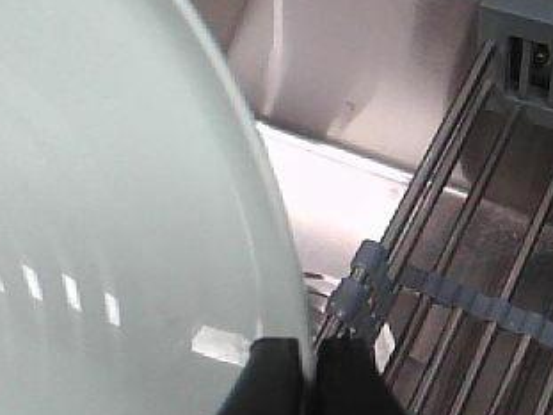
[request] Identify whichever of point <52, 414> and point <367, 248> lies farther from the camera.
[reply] point <367, 248>
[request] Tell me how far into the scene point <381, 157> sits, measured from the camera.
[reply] roughly 24.6 inches
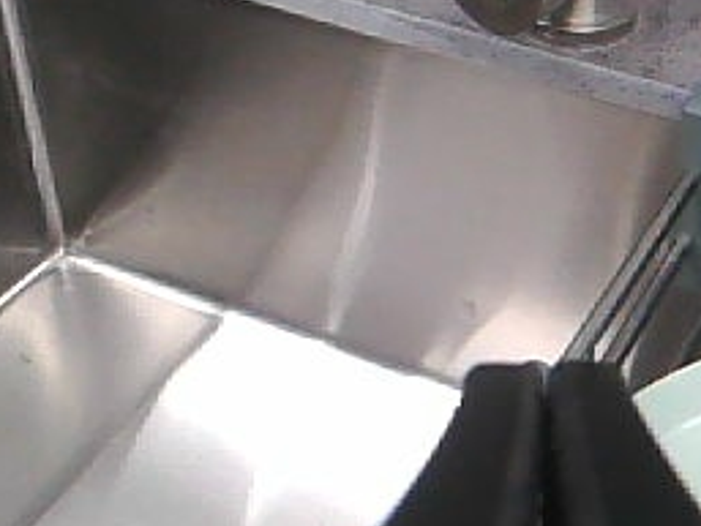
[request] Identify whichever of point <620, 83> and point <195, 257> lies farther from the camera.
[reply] point <195, 257>
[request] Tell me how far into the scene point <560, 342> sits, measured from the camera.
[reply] roughly 24.1 inches
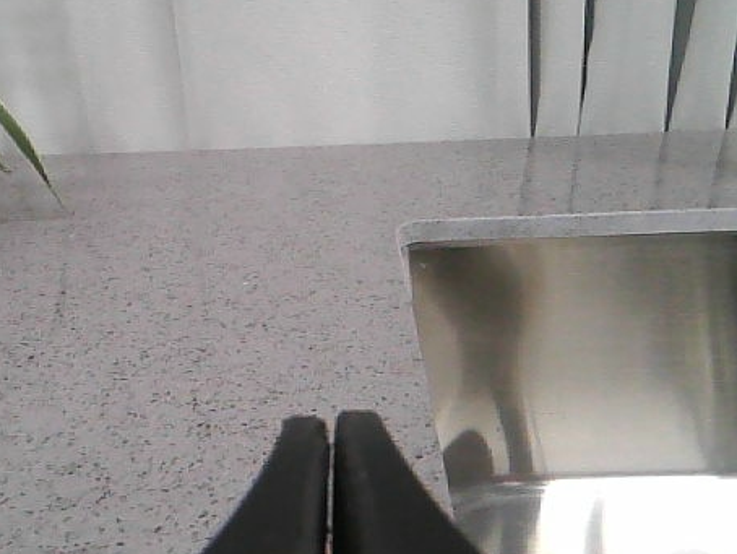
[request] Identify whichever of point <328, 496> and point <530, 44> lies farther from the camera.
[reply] point <530, 44>
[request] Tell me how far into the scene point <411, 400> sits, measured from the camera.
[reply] roughly 12.8 inches
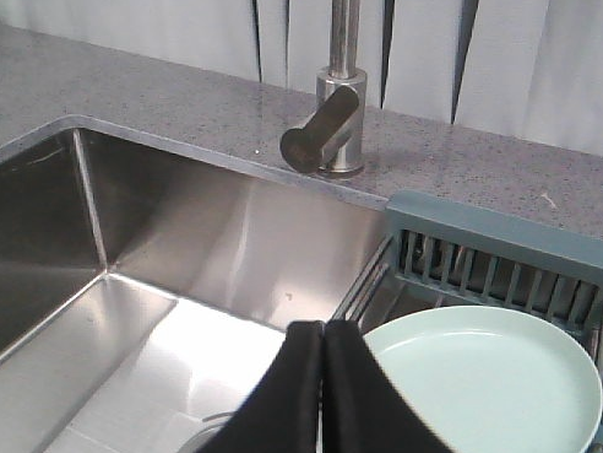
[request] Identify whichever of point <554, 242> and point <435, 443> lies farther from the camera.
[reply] point <554, 242>
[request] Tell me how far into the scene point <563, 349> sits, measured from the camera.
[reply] roughly 15.6 inches
